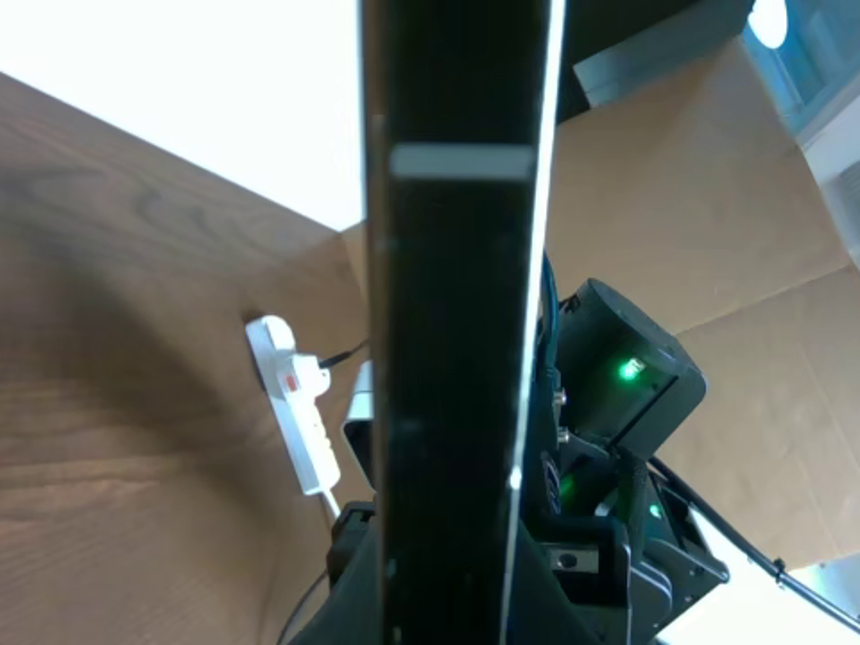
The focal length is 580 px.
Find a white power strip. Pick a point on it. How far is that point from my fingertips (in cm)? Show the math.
Where the fingertips would meet: at (444, 529), depth ~ 9.5 cm
White power strip: at (296, 378), depth ~ 63.1 cm
Ahead = object depth - fingertip depth = 63.1 - 9.5 = 53.6 cm
Right of the fingertips ~ -16.6 cm
Down from the fingertips ~ 2.7 cm
Distance = sqrt(ahead**2 + right**2 + down**2) = sqrt(53.6**2 + (-16.6)**2 + 2.7**2) = 56.2 cm
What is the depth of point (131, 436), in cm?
44.5
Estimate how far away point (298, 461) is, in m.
0.646
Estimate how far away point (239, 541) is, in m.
0.513
